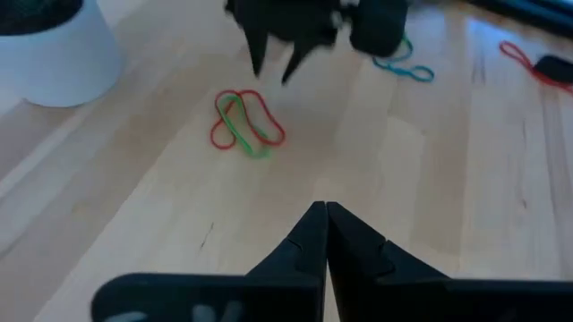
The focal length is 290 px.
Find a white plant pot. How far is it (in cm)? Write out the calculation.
Pixel: (60, 62)
Opposite edges: (46, 31), (78, 104)
Size in the image = √((78 - 46)² + (104 - 31)²) = 80 px
True size ≈ 7.0 cm
Distance = focal length × true size / size in the image = 290 × 7.0 / 80 = 25.4 cm
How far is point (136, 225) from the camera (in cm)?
22.7
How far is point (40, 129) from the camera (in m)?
0.26
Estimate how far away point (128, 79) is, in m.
0.30
